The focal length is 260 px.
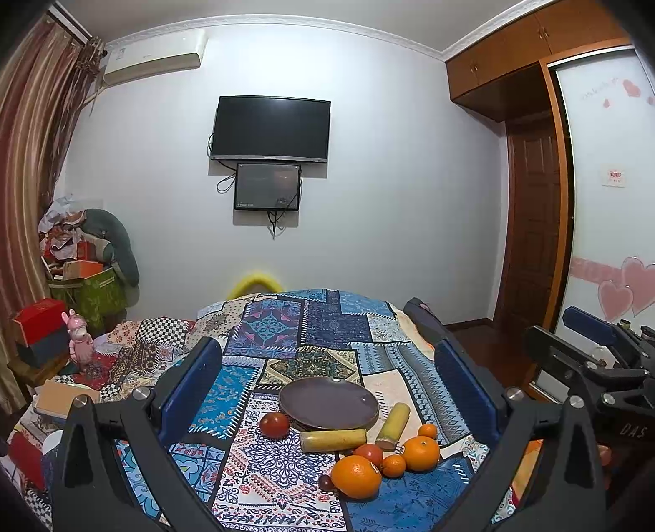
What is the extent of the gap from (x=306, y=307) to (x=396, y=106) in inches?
64.36

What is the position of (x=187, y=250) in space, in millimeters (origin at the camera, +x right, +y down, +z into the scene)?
(-897, -100, 1467)

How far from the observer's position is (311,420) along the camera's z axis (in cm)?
37.3

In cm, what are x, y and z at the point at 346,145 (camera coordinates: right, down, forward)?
(12.5, -80.5, 158.0)

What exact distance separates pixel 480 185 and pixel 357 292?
4.730ft

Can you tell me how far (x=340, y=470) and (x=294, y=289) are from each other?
1.458 metres

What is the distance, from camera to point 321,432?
1.102 ft

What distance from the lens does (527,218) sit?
1700 millimetres

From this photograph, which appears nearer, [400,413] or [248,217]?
[400,413]

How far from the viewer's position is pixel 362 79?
1.502 meters

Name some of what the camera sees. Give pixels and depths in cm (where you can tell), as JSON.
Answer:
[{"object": "pink toy", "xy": [80, 341]}, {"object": "wardrobe", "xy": [612, 247]}, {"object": "green bin", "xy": [89, 299]}, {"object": "empty purple plate", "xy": [328, 402], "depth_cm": 46.4}, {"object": "small dark fruit", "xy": [326, 483], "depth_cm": 24.8}]

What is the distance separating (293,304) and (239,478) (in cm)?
62.2

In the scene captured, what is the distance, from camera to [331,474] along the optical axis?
0.808 ft

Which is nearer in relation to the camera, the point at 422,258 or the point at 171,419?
the point at 171,419

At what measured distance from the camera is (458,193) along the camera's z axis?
6.047ft

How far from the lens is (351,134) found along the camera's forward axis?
1572mm

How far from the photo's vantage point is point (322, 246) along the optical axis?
1.673 meters

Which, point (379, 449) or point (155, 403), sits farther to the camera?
point (379, 449)
